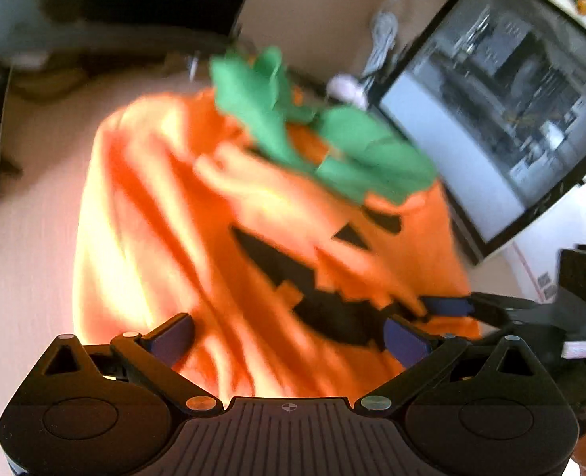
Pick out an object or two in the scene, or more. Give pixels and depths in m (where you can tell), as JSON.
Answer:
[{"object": "orange pumpkin costume", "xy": [192, 222]}, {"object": "monitor", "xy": [486, 123], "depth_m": 0.346}, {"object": "green leaf collar", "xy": [288, 115]}, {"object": "pale desk", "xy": [22, 269]}]

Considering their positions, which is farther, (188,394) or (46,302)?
(46,302)

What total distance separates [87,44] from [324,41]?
1.360ft

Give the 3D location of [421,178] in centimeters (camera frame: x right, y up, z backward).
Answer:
(10.0, 4.7, -21.5)

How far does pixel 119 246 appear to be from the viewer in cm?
13.0

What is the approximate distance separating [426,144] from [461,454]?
47.9cm

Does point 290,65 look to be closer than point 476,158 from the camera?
No

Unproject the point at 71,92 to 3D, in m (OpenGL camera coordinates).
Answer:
(-0.244, 0.164, -0.233)

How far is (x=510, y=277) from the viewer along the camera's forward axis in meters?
0.492

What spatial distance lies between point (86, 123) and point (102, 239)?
176mm

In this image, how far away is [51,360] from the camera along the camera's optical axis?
0.063 m

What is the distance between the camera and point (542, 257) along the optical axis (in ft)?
1.404

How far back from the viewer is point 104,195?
13.6cm

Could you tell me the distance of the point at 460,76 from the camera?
0.362 m

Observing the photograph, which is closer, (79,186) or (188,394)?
(188,394)

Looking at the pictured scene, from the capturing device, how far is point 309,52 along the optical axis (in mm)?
450

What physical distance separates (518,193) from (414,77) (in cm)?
26.2

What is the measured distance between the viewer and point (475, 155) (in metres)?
0.368
